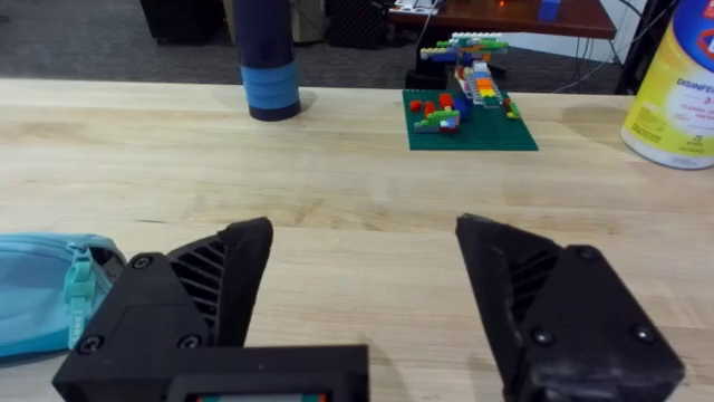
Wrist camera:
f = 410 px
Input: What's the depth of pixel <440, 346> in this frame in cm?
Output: 30.8 centimetres
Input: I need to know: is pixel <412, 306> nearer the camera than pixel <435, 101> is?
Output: yes
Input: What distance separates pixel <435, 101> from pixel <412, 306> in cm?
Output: 35.1 centimetres
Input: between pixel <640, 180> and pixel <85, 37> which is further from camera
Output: pixel <85, 37>
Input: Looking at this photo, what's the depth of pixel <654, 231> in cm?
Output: 39.9 centimetres
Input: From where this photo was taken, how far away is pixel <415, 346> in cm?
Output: 30.8 centimetres
